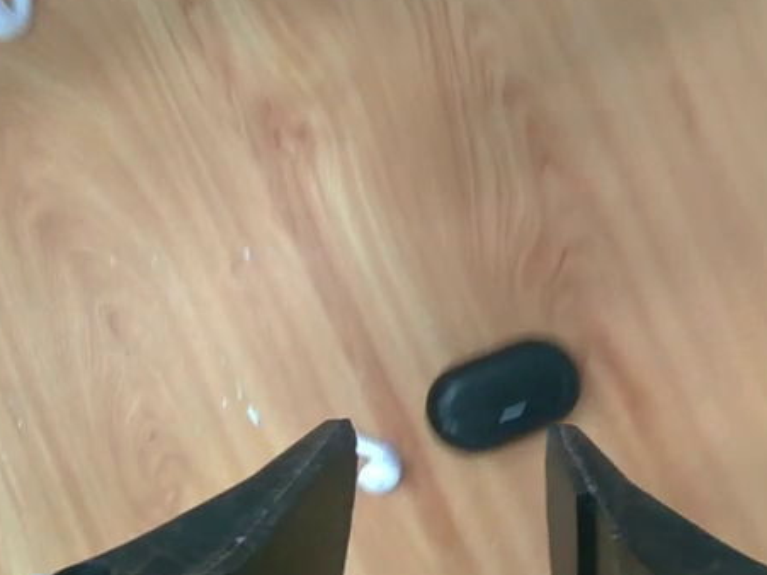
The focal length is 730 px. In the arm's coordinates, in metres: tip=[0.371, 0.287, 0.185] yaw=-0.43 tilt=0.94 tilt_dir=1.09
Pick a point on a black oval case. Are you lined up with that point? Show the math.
Black oval case: pixel (505, 393)
Going straight down, the gripper lands at: (433, 419)
Offset right in the picture ≈ 0.029 m
Offset up in the picture ≈ 0.010 m
Picture right, in the arm's axes = (cos(yaw), sin(yaw)) = (cos(-0.43), sin(-0.43)) = (0.909, -0.417)
Picture up, in the arm's axes = (-sin(yaw), cos(yaw)) = (0.417, 0.909)
Move = offset right × picture right + offset up × picture up = 0.029 × (0.909, -0.417) + 0.010 × (0.417, 0.909) = (0.031, -0.003) m
New position = tip + move = (0.371, 0.287) + (0.031, -0.003) = (0.402, 0.284) m
Length of the move = √(0.031² + (-0.003)²) = 0.031 m
Lined up (within 0.02 m)? 0.031 ≥ 0.02, so no
